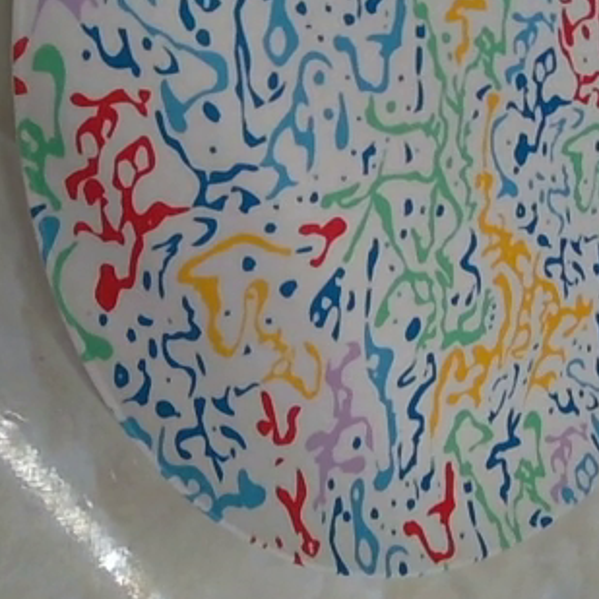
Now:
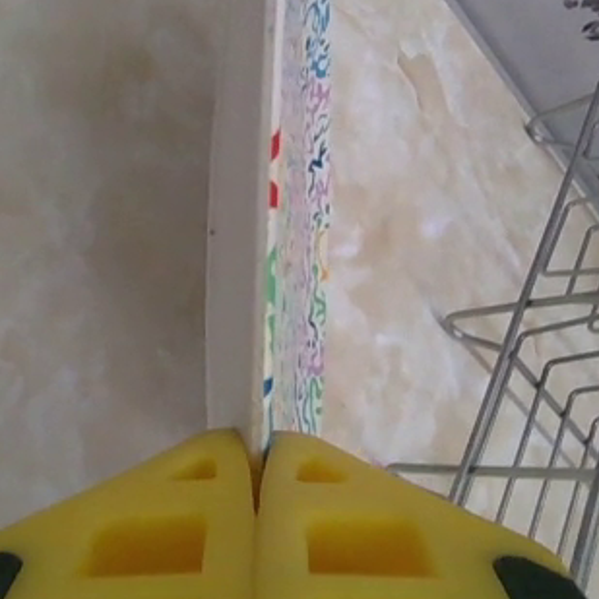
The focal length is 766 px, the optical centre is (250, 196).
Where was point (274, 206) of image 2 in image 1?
moved
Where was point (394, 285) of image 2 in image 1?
out of view
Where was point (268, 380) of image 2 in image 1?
moved
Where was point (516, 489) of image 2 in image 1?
out of view
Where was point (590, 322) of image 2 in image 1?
out of view
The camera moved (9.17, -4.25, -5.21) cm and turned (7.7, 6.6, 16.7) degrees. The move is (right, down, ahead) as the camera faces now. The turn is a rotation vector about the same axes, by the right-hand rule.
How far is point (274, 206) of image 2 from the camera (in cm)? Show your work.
In image 1: it moved, so can't triangulate
Depth ≈ 9.6 cm
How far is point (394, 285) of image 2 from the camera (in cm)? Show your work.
In image 1: out of view, so can't triangulate
Depth ≈ 36.0 cm
